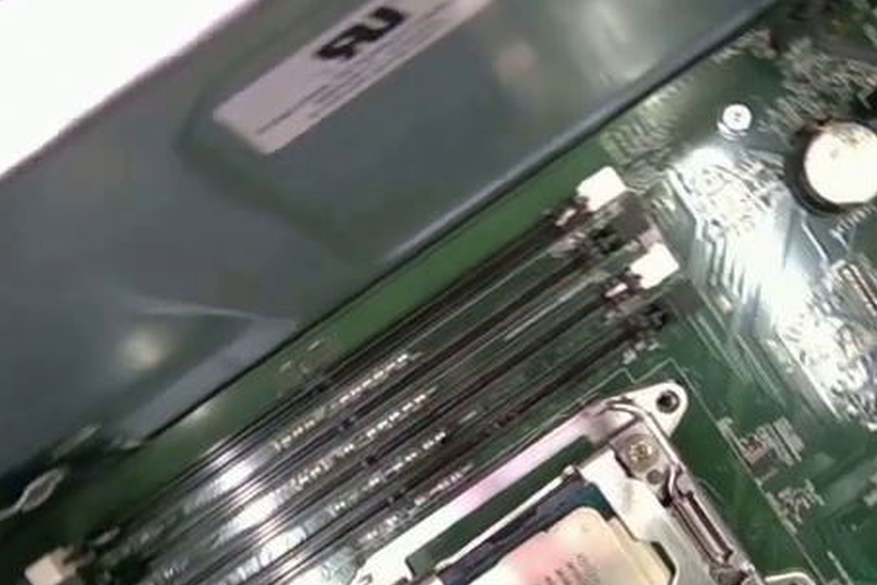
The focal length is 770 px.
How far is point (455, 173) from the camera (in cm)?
15.0
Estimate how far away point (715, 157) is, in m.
0.187
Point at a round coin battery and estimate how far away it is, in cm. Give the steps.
Location: (843, 163)
Edge pixels: (843, 123), (843, 212)
Size in pixels = 212 - 123 = 89 px
Real size ≈ 2.1 cm
Depth = focal length × real size / size in pixels = 770 × 2.1 / 89 = 18.2 cm
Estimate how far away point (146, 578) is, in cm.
18.1
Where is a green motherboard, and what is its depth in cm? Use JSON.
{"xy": [858, 355], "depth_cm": 18.7}
